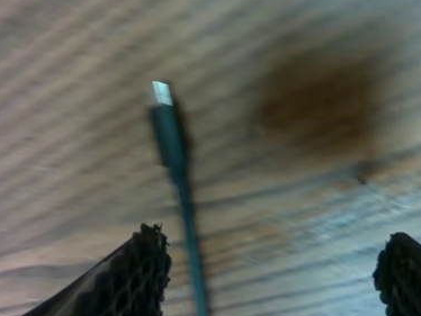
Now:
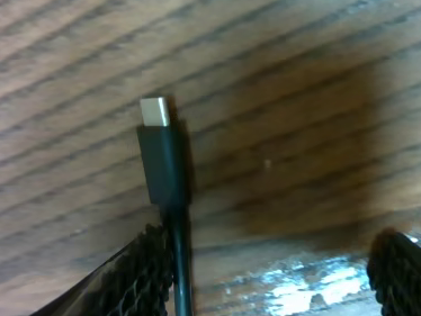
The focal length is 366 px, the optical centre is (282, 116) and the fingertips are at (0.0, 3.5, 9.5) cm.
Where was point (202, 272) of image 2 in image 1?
[211, 222]
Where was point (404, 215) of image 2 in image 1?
[373, 163]
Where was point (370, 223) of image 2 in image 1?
[347, 172]
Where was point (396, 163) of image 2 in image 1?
[363, 122]
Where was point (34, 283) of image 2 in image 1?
[90, 237]
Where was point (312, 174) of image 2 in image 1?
[297, 135]
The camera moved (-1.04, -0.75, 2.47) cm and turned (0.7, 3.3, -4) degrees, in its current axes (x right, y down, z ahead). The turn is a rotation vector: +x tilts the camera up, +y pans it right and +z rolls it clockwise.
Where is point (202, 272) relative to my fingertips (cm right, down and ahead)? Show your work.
Match in image 1: (211, 222)
Lens distortion: small
Without the rotation = (211, 222) rotated by (-0.7, -3.3, 4) degrees = (181, 222)
Shift in y = 222 - 272 = -50 px
Pixels from centre = 222 - 116 = 106 px
Depth = (focal length · move down - pixels from centre · move ahead) / shift = (366 · (-0.75) - 106 · 2.47) / (-50) = (-274.5 - 261.82) / (-50) = -536.32 / (-50) = 10.7 cm
Right of the camera = (x - centre x) · depth / focal length = (202 - 282) · 10.7 / 366 = -2.3 cm
Down from the camera = (y - centre y) · depth / focal length = (272 - 116) · 10.7 / 366 = 4.6 cm
From the fingertips = (right, down, depth) - fingertips = (-2.3, 4.6, 10.7) - (0.0, 3.5, 9.5) = (-2.3, 1.1, 1.2) cm
Between the fingers? maybe
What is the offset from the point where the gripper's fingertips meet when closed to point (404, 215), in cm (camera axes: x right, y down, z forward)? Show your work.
Match in image 1: (373, 163)
Lens distortion: small
Without the rotation = (373, 163) rotated by (-0.7, -3.3, 4) degrees = (347, 172)
Shift in x = 347 - 404 = -57 px
Pixels from centre = 347 - 282 = 65 px
Depth = (focal length · move right - pixels from centre · move ahead) / shift = (366 · (-1.04) - 65 · 2.47) / (-57) = (-380.64 - 160.55) / (-57) = -541.19 / (-57) = 9.5 cm
Right of the camera = (x - centre x) · depth / focal length = (404 - 282) · 9.5 / 366 = 3.2 cm
Down from the camera = (y - centre y) · depth / focal length = (215 - 116) · 9.5 / 366 = 2.6 cm
From the fingertips = (right, down, depth) - fingertips = (3.2, 2.6, 9.5) - (0.0, 3.5, 9.5) = (3.2, -0.9, 0.0) cm
Between the fingers? maybe
